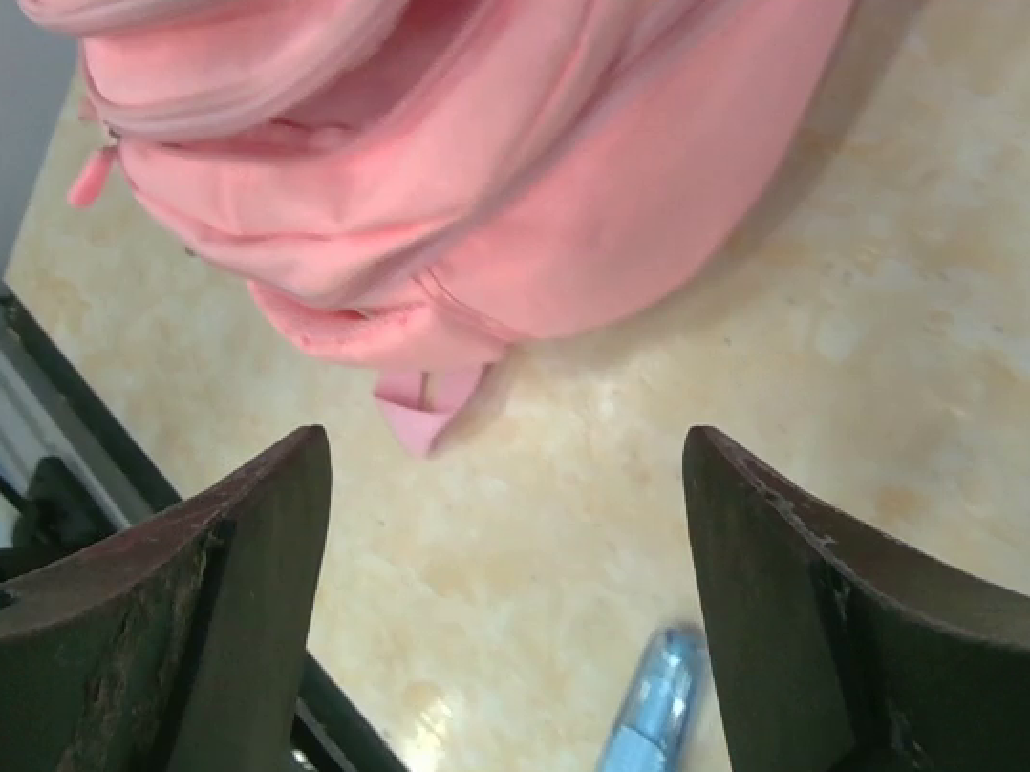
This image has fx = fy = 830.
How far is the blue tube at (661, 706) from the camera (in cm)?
27.3
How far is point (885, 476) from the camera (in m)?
0.26
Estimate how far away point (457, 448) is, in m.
0.35
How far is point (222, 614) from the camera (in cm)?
9.2
